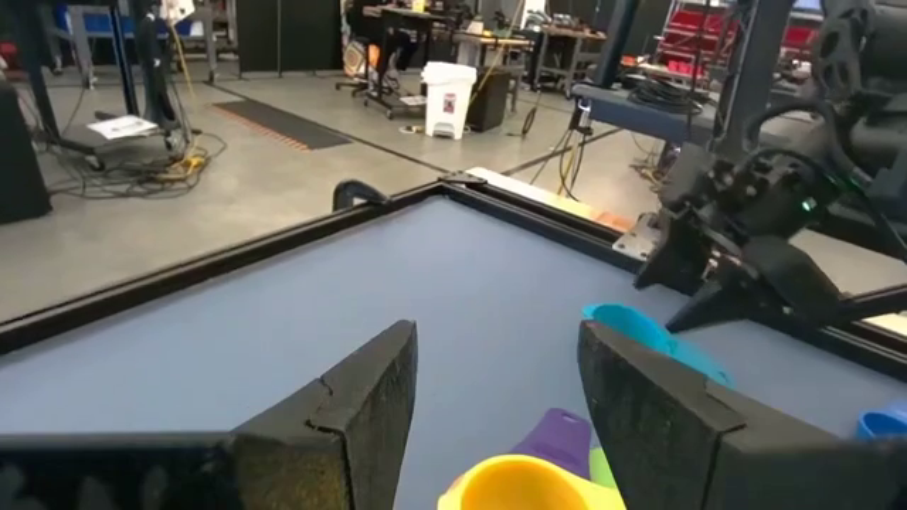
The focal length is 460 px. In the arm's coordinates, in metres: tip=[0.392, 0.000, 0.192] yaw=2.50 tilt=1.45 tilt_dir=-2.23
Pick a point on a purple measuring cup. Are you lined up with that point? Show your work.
Purple measuring cup: pixel (559, 439)
Going straight down, the gripper lands: below the image
Gap right in the image ≈ 0.075 m
Gap up in the image ≈ 0.101 m
Image right, in the arm's axes = (cos(yaw), sin(yaw)) = (cos(2.50), sin(2.50)) = (-0.801, 0.598)
Image up, in the arm's axes = (-sin(yaw), cos(yaw)) = (-0.598, -0.801)
Move = gap right · image right + gap up · image up = 0.075 · (-0.801, 0.598) + 0.101 · (-0.598, -0.801) = (-0.120, -0.036) m
New position = tip + move = (0.392, 0.000) + (-0.120, -0.036) = (0.272, -0.036) m
Length of the move = √((-0.120)² + (-0.036)²) = 0.125 m
Lined up (within 0.02 m)? 0.125 ≥ 0.02, so no
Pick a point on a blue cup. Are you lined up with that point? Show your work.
Blue cup: pixel (649, 327)
Going straight down, the gripper lands: below the image
Gap right in the image ≈ 0.202 m
Gap up in the image ≈ 0.269 m
Image right, in the arm's axes = (cos(yaw), sin(yaw)) = (cos(2.50), sin(2.50)) = (-0.801, 0.598)
Image up, in the arm's axes = (-sin(yaw), cos(yaw)) = (-0.598, -0.801)
Move = gap right · image right + gap up · image up = 0.202 · (-0.801, 0.598) + 0.269 · (-0.598, -0.801) = (-0.323, -0.095) m
New position = tip + move = (0.392, 0.000) + (-0.323, -0.095) = (0.069, -0.095) m
Length of the move = √((-0.323)² + (-0.095)²) = 0.337 m
Lined up (within 0.02 m)? 0.337 ≥ 0.02, so no
